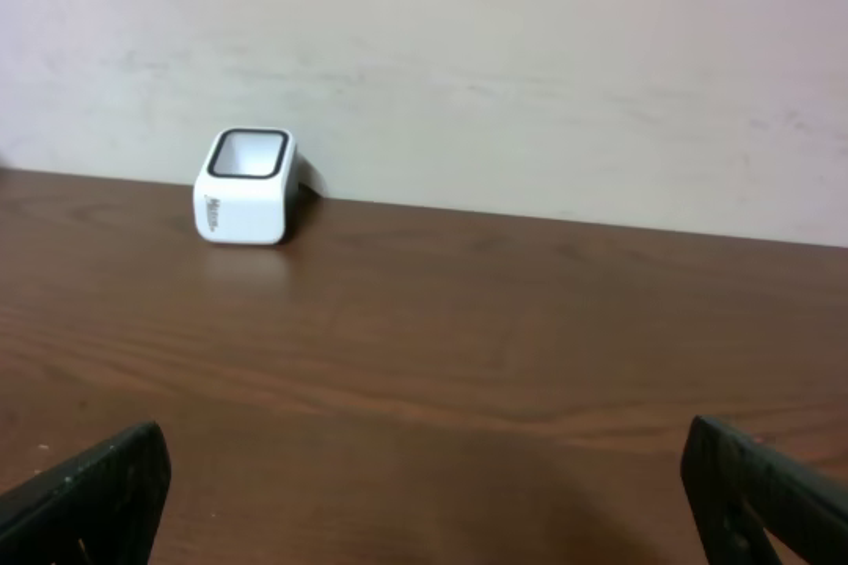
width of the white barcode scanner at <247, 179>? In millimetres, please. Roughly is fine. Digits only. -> 93
